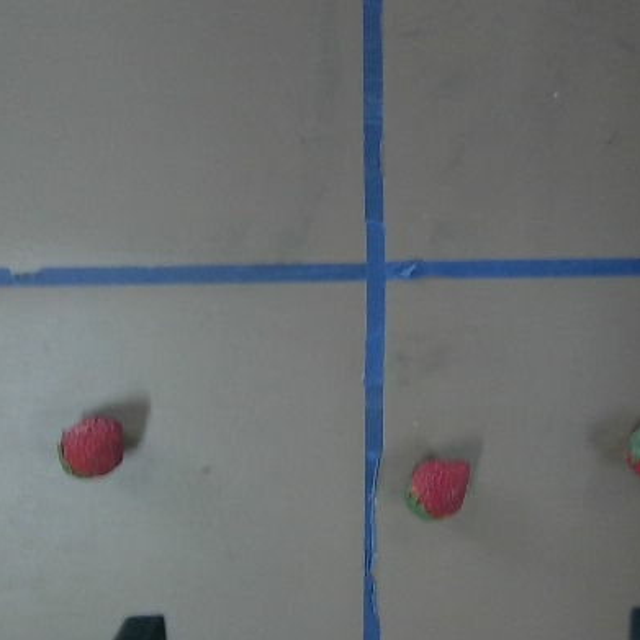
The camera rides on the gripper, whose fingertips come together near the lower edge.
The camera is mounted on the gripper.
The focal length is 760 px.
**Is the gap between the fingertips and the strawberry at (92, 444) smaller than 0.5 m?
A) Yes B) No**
A

